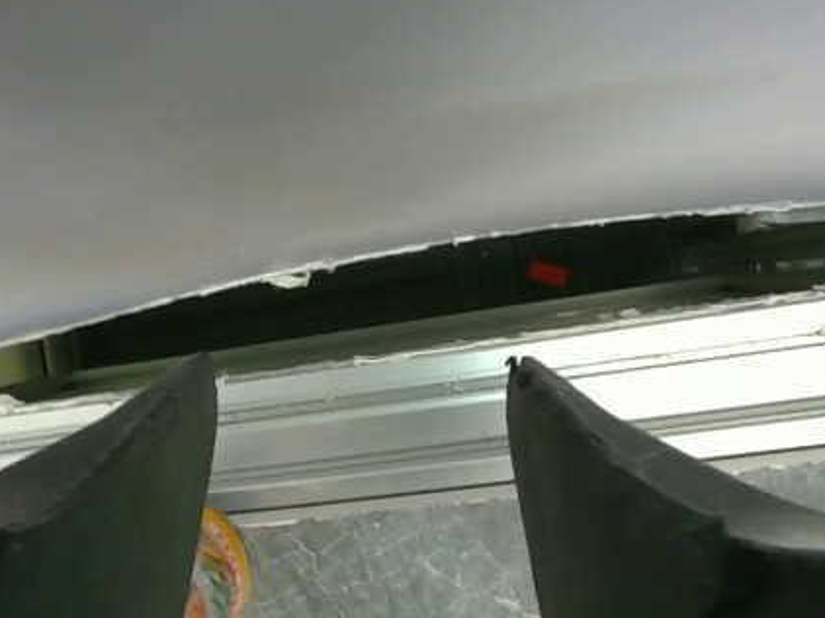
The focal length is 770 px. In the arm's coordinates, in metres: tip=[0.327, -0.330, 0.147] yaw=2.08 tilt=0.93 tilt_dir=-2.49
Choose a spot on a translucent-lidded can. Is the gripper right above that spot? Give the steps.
Translucent-lidded can: pixel (219, 573)
Where the gripper would land: (441, 344)
Offset right in the image ≈ -0.072 m
Offset up in the image ≈ -0.078 m
Image right, in the arm's axes = (cos(yaw), sin(yaw)) = (cos(2.08), sin(2.08)) = (-0.487, 0.873)
Image up, in the arm's axes = (-sin(yaw), cos(yaw)) = (-0.873, -0.487)
Move = offset right × image right + offset up × image up = -0.072 × (-0.487, 0.873) + (-0.078) × (-0.873, -0.487) = (0.103, -0.025) m
Target = tip + move = (0.327, -0.330) + (0.103, -0.025) = (0.430, -0.355) m
Distance to move = √(0.103² + (-0.025)²) = 0.106 m
Lined up (within 0.02 m)? 0.106 ≥ 0.02, so no
